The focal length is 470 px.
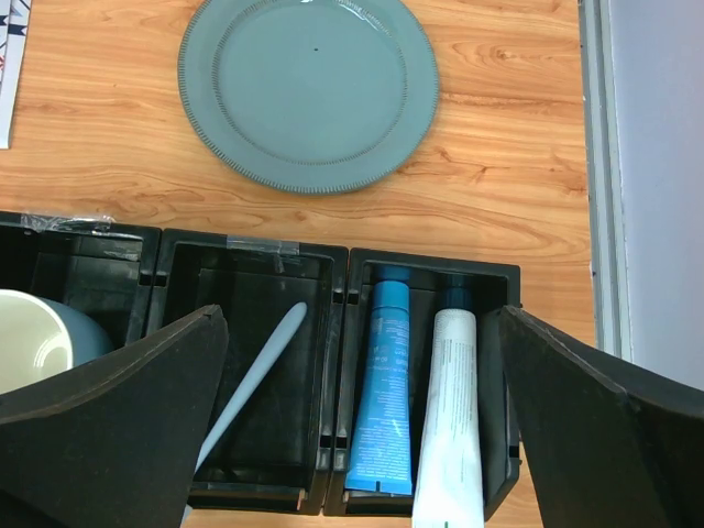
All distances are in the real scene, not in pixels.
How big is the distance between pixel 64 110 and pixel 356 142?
0.24 m

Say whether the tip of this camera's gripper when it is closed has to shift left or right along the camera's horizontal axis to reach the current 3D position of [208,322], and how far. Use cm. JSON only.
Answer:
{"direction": "left", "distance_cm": 3.7}

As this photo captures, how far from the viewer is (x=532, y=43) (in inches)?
18.01

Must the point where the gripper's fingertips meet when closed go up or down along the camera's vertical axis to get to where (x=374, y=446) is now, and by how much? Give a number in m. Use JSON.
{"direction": "down", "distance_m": 0.108}

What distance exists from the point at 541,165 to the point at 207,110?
0.30 metres

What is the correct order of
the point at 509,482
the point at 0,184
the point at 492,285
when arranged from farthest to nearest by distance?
the point at 0,184
the point at 492,285
the point at 509,482

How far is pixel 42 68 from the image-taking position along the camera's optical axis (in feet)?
1.30

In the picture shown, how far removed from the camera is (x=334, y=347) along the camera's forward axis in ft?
0.99

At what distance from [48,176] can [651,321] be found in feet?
1.77

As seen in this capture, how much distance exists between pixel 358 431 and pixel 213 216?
0.20 m

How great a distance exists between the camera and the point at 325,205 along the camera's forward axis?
400 millimetres

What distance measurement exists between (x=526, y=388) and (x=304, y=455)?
10.57 inches

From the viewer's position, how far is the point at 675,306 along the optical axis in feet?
1.32

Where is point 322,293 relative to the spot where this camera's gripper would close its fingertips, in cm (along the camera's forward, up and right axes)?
(21.7, -0.5, -2.0)

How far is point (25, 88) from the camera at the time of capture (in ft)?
1.29

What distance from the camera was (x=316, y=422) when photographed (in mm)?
301

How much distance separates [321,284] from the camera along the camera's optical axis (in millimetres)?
380

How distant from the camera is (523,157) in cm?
43.0

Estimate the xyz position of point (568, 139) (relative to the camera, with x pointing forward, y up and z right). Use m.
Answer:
(0.440, 0.118, 0.206)

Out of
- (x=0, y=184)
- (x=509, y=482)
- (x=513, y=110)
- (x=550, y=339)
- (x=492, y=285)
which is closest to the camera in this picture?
(x=550, y=339)

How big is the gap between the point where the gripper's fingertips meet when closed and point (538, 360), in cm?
6.0

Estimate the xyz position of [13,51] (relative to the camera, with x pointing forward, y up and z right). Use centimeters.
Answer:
(39.6, 17.7, -28.1)

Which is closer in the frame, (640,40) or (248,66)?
(248,66)

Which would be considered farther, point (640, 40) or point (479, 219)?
point (640, 40)

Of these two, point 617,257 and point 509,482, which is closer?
point 509,482

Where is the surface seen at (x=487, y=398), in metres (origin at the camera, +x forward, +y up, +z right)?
(0.335, -0.096, 0.098)
